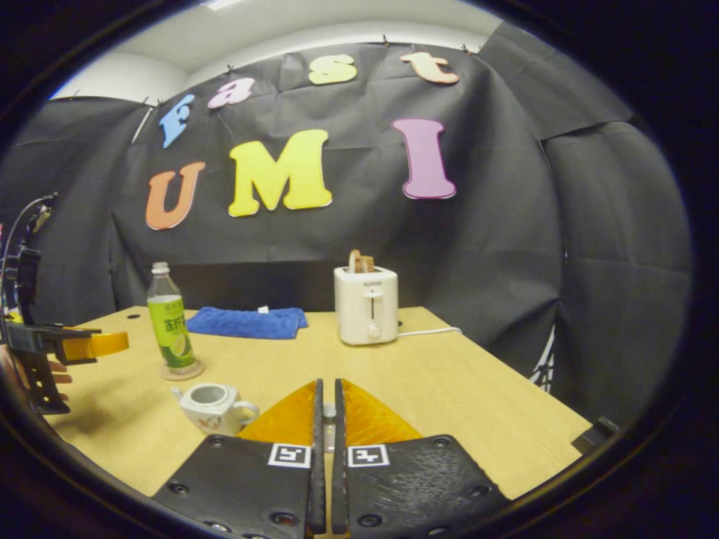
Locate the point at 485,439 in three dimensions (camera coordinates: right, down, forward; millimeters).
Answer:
(150, 202, 179)

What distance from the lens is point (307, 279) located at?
0.78 meters

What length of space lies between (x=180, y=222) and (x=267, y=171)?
1.383 feet

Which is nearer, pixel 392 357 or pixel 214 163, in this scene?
pixel 392 357

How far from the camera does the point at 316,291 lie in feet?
2.56

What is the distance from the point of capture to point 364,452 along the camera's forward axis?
62mm

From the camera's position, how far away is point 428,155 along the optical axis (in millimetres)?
682

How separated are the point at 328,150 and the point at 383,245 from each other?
0.40 meters

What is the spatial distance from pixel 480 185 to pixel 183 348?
2.922ft

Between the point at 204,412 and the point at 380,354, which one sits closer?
the point at 204,412

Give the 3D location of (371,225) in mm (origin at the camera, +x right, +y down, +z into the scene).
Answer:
(38, -153, 742)

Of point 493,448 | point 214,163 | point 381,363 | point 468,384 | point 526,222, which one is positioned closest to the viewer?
point 493,448

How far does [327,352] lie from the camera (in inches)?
18.58

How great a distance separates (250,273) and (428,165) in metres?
0.70

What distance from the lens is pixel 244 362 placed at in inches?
15.69

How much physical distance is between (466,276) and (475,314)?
0.15 m

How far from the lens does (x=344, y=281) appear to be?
507 millimetres

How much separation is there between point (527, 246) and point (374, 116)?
2.302 feet

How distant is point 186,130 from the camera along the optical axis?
770 mm

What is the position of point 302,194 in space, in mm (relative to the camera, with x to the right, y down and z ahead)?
(-176, -280, 748)

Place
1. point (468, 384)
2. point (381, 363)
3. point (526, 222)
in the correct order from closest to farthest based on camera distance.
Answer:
point (468, 384) < point (381, 363) < point (526, 222)

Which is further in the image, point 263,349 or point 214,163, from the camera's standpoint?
point 214,163

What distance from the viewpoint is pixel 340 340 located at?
537 mm
